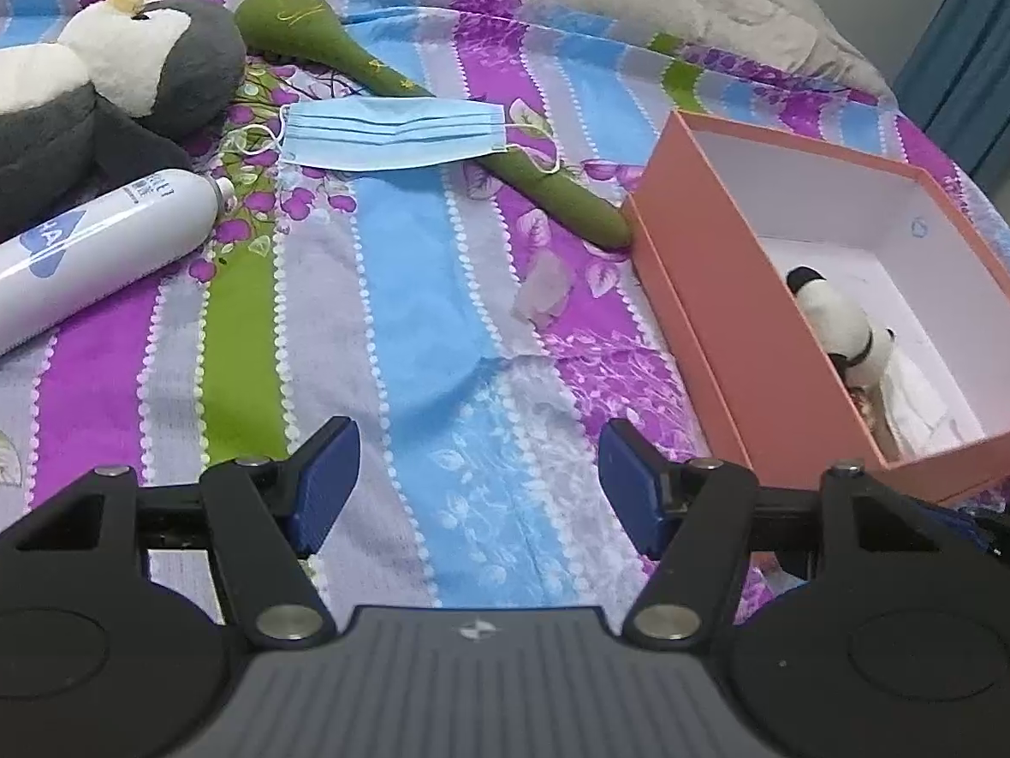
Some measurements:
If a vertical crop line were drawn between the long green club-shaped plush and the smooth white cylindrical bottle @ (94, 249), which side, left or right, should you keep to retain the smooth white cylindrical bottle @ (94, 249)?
left
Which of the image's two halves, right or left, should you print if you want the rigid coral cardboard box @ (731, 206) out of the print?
left
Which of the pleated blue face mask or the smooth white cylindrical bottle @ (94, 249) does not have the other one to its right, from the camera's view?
the pleated blue face mask
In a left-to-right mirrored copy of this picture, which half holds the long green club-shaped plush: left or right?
right
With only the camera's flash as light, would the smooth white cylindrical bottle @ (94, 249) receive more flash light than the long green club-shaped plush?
yes
